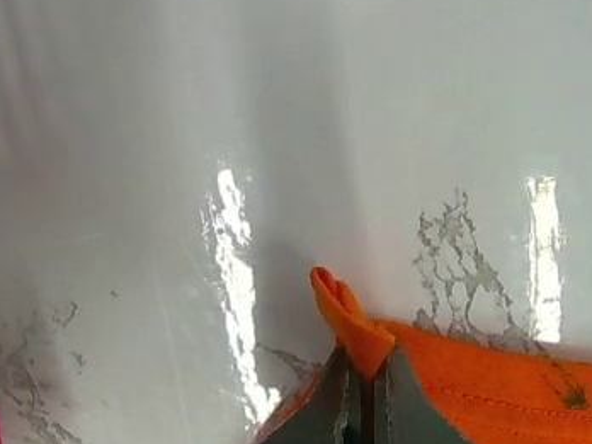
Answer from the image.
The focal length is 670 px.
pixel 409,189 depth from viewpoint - 14 centimetres.
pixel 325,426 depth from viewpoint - 9 centimetres.
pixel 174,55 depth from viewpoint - 14 centimetres.
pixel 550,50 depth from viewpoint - 13 centimetres.
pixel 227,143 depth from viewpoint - 14 centimetres.
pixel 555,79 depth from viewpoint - 13 centimetres.
